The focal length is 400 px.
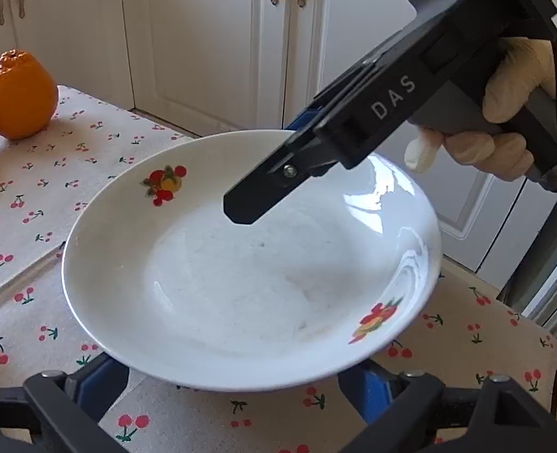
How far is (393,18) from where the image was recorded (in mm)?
671

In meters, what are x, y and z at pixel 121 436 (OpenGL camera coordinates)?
(-0.069, -0.094, -0.149)

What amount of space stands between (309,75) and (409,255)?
791 mm

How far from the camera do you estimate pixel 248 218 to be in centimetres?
17.0

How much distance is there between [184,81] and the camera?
1.114 metres

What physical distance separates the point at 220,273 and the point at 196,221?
38 mm

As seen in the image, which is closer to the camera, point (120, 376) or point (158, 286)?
point (120, 376)

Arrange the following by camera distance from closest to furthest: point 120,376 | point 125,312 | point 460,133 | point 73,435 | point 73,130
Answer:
point 73,435 < point 120,376 < point 125,312 < point 460,133 < point 73,130

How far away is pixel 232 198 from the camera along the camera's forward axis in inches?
6.51

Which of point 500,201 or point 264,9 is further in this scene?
point 264,9

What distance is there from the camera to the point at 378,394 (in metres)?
0.103

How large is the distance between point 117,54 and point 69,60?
0.185 meters

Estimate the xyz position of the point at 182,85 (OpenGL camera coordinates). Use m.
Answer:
(-0.282, 0.435, -1.128)

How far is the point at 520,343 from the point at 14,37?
123.0 cm

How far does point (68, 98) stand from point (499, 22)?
44.1 cm

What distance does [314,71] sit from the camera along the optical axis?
2.795 feet

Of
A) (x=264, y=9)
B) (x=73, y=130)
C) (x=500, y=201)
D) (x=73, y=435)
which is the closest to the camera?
(x=73, y=435)

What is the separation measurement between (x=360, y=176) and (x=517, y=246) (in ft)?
2.410

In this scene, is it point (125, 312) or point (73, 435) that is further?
point (125, 312)

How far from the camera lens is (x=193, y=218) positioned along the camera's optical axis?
203 mm

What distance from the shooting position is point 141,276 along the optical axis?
170mm

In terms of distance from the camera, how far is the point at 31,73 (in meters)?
0.307

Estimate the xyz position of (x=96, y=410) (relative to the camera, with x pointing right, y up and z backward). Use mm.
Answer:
(-52, -53, -97)
